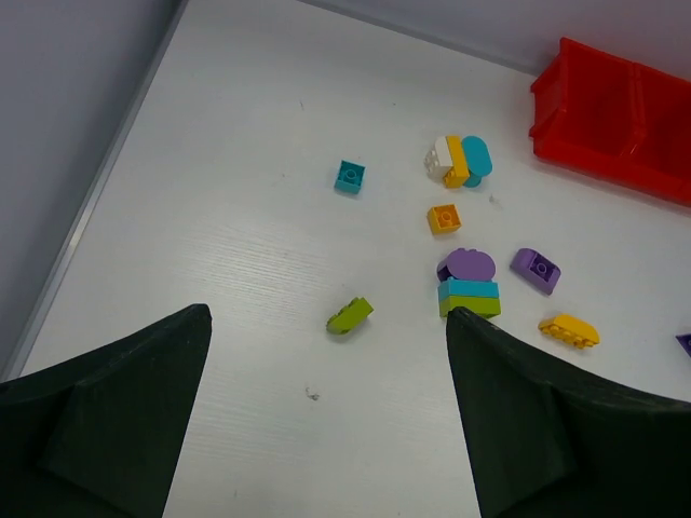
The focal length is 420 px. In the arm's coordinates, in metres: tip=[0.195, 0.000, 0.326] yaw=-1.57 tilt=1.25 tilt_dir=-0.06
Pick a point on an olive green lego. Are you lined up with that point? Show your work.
Olive green lego: pixel (356, 312)
Going straight down, the gripper lands at: (275, 387)
Gap right in the picture ≈ 0.079 m
Gap up in the picture ≈ 0.078 m
Picture right, in the arm's axes = (cos(yaw), sin(yaw)) = (cos(-1.57), sin(-1.57)) = (0.001, -1.000)
Picture up, in the arm's axes = (-sin(yaw), cos(yaw)) = (1.000, 0.001)
Move = gap right × picture right + gap up × picture up = 0.079 × (0.001, -1.000) + 0.078 × (1.000, 0.001) = (0.078, -0.079) m
Goal = tip + move = (0.195, 0.000) + (0.078, -0.079) = (0.273, -0.079) m
Distance to move = √(0.078² + (-0.079)²) = 0.111 m
Lined up (within 0.02 m)? 0.111 ≥ 0.02, so no
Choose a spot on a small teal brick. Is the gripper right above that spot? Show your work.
Small teal brick: pixel (451, 286)
Going straight down, the gripper lands at: (275, 387)
Gap right in the picture ≈ 0.193 m
Gap up in the picture ≈ 0.115 m
Picture right, in the arm's axes = (cos(yaw), sin(yaw)) = (cos(-1.57), sin(-1.57)) = (0.001, -1.000)
Picture up, in the arm's axes = (-sin(yaw), cos(yaw)) = (1.000, 0.001)
Move = gap right × picture right + gap up × picture up = 0.193 × (0.001, -1.000) + 0.115 × (1.000, 0.001) = (0.115, -0.193) m
Goal = tip + move = (0.195, 0.000) + (0.115, -0.193) = (0.310, -0.193) m
Distance to move = √(0.115² + (-0.193)²) = 0.225 m
Lined up (within 0.02 m)? 0.225 ≥ 0.02, so no
